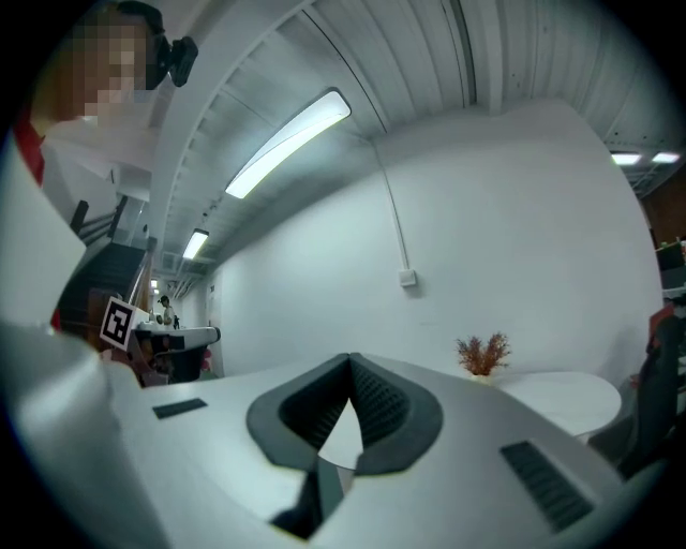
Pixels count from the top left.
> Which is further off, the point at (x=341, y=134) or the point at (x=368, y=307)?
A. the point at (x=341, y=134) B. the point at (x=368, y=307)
A.
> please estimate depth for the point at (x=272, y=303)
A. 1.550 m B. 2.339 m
A.
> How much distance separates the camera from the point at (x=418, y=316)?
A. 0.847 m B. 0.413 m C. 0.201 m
A.
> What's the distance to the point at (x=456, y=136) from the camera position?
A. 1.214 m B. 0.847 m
B.
